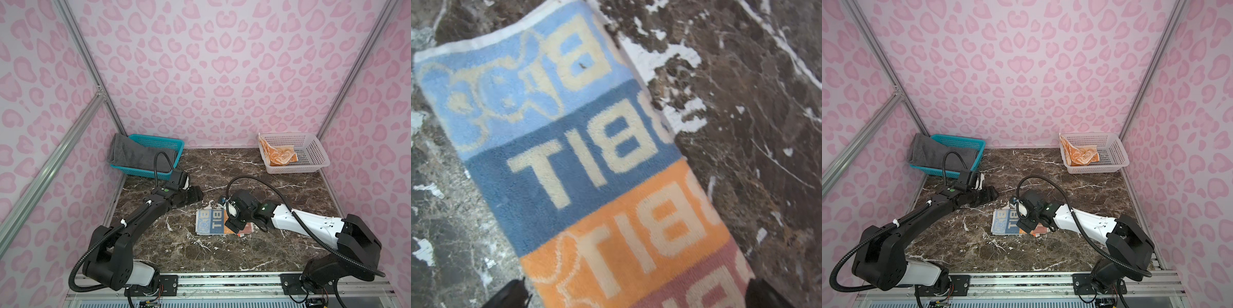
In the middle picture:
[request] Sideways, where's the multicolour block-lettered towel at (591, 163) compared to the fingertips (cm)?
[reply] 2.8 centimeters to the left
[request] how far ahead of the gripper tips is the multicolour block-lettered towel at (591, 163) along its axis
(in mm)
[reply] 81 millimeters
